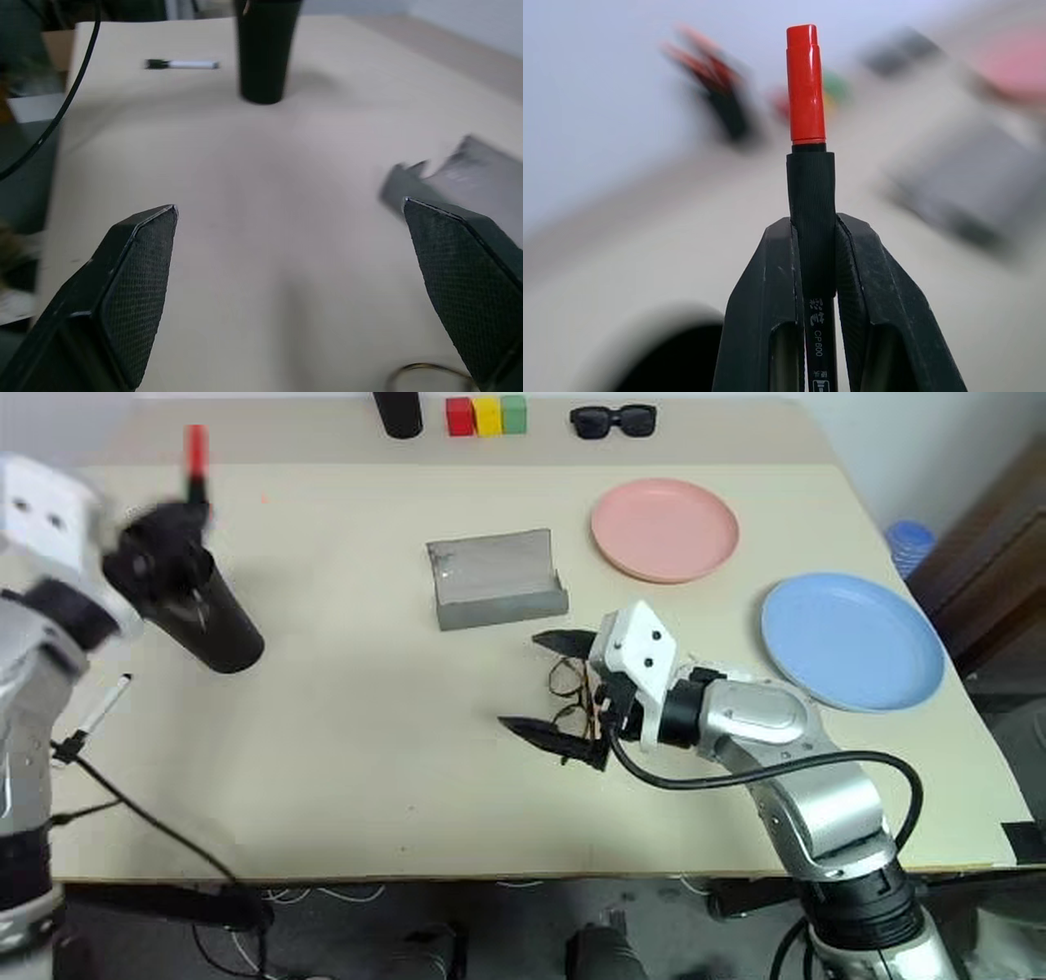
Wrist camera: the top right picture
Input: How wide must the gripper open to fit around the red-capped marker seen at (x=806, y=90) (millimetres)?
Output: 10 millimetres
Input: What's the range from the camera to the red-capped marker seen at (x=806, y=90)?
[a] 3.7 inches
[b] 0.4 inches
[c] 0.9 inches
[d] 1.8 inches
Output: [a]
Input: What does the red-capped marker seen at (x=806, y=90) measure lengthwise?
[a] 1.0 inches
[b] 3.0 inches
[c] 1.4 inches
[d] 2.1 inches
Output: [c]
